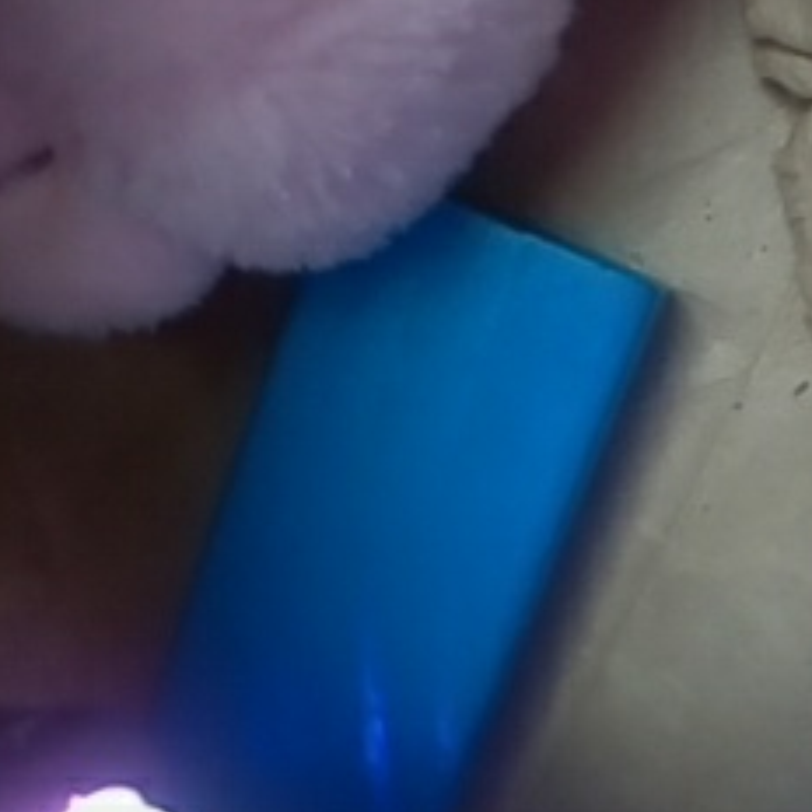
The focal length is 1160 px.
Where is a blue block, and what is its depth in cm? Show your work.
Pixel: (453, 376)
Edge pixels: (232, 477), (540, 601)
Span in the image = sqrt((540 - 232)^2 + (601 - 477)^2) = 332 px
Actual span ≈ 3.4 cm
Distance = focal length * actual span / span in the image = 1160 * 3.4 / 332 = 11.9 cm
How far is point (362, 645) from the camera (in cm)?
11.7
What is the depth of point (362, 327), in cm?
11.7
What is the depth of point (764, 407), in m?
0.129
